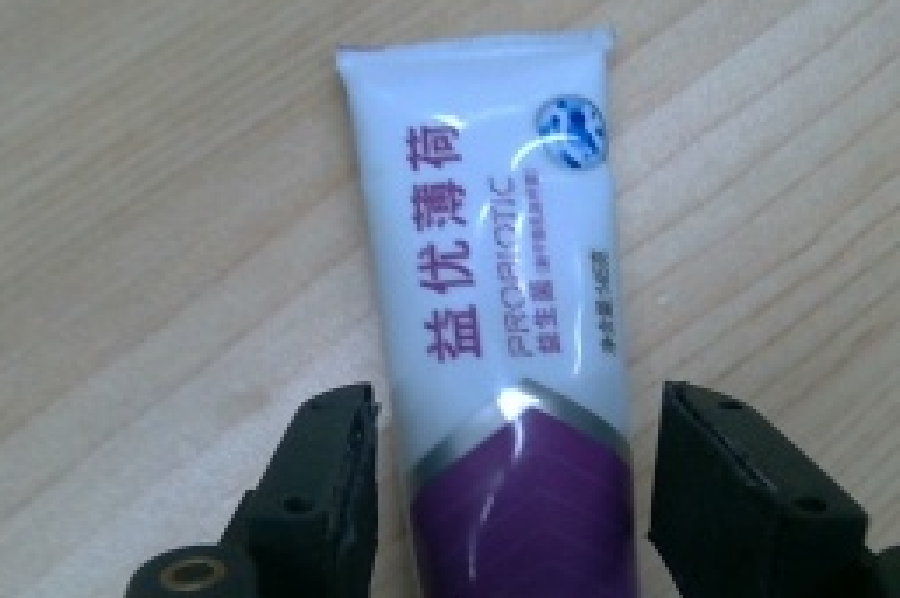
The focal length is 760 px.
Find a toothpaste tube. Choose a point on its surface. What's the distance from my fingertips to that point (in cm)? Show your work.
Where the fingertips would meet: at (503, 452), depth ≈ 11.4 cm
Toothpaste tube: at (478, 110), depth ≈ 11.8 cm
Forward = object depth - fingertip depth = 11.8 - 11.4 = 0.4 cm
Right of the fingertips ≈ -0.3 cm
Down from the fingertips ≈ -5.3 cm
Straight-line distance = √(forward² + right² + down²) = √(0.4² + (-0.3)² + (-5.3)²) = 5.3 cm
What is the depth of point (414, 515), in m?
0.095
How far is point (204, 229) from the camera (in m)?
0.132
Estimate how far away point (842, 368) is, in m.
0.129
